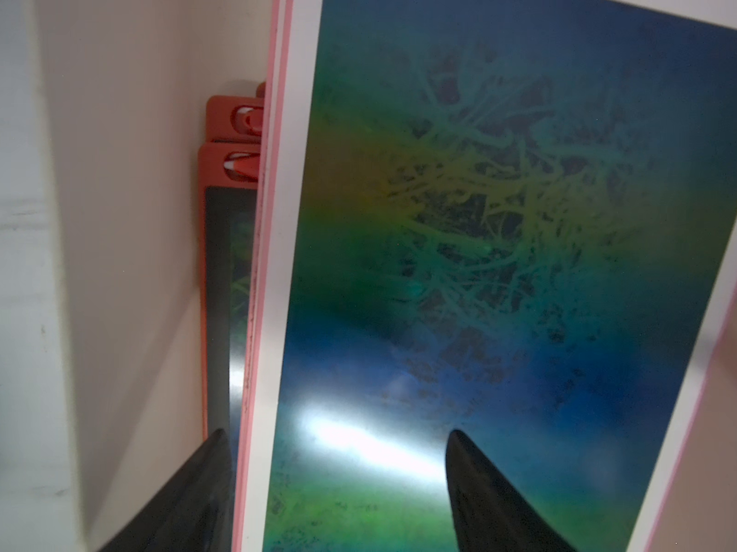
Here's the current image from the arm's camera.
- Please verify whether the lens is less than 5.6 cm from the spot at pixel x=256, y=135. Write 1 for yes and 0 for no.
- 0
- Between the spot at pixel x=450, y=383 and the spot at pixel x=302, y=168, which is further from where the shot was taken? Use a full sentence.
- Between the spot at pixel x=302, y=168 and the spot at pixel x=450, y=383, the one lying at greater depth is the spot at pixel x=450, y=383.
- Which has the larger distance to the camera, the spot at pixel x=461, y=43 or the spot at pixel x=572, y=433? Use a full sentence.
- Of the pair the spot at pixel x=461, y=43 and the spot at pixel x=572, y=433, the one farther out is the spot at pixel x=572, y=433.
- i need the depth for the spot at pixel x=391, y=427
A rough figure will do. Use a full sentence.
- From the look of it, the spot at pixel x=391, y=427 is 13 cm from the camera.
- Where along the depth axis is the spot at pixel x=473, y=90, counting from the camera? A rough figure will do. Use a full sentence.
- The image puts the spot at pixel x=473, y=90 at a depth of 10 cm.
